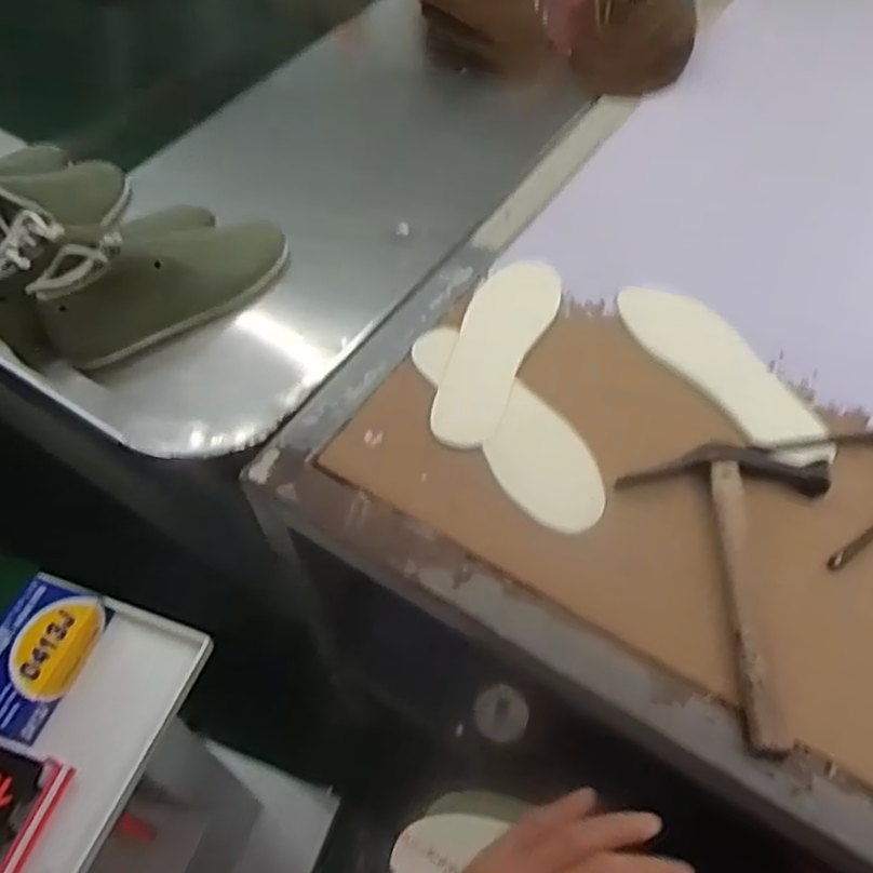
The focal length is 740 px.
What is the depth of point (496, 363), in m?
0.672
